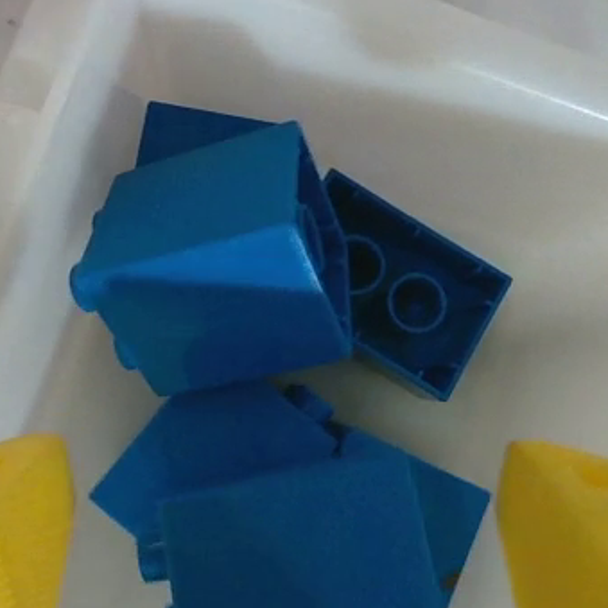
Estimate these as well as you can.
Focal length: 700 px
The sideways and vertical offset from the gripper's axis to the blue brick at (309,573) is 0.004 m right and 0.020 m down.
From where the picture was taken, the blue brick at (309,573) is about 0.104 m away.
